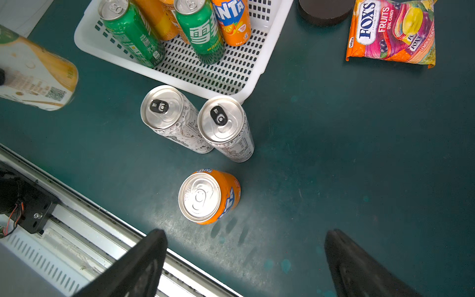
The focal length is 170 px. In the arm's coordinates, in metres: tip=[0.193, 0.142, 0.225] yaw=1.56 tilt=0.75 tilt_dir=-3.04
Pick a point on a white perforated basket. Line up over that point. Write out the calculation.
White perforated basket: at (179, 80)
Going straight down, the gripper lands at: (255, 210)
Gap right in the picture: about -0.108 m
Gap up in the picture: about 0.182 m
Picture right, in the arm's axes = (cos(yaw), sin(yaw)) = (cos(1.56), sin(1.56)) = (0.011, 1.000)
Picture up, in the arm's axes = (-sin(yaw), cos(yaw)) = (-1.000, 0.011)
Move = gap right * picture right + gap up * picture up = -0.108 * (0.011, 1.000) + 0.182 * (-1.000, 0.011) = (-0.183, -0.106) m
Target = tip + move = (0.193, 0.142) + (-0.183, -0.106) = (0.010, 0.036) m
Length of the move = sqrt((-0.183)^2 + (-0.106)^2) = 0.211 m
Lined up to begin with (within 0.02 m)? 0.211 >= 0.02, so no
